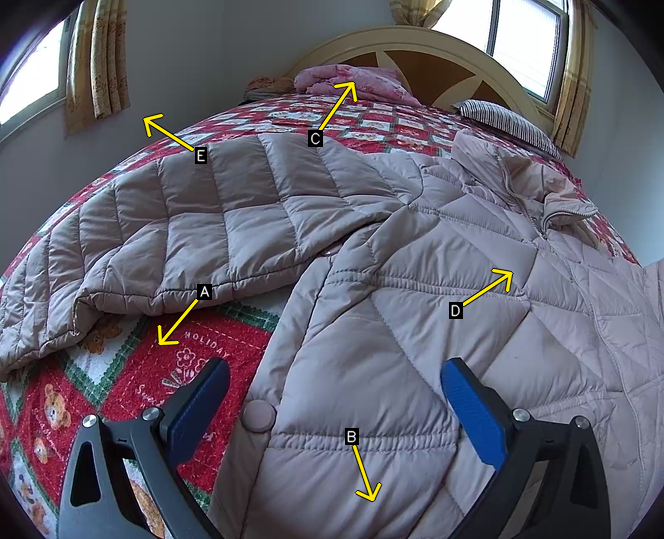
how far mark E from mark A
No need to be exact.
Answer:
1.53m
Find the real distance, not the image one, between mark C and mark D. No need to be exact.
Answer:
1.18m
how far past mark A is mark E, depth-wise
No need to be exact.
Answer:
0.76m
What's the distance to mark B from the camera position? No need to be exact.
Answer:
0.06m
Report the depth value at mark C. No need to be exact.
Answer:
0.90m
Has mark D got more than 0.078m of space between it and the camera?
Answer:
yep
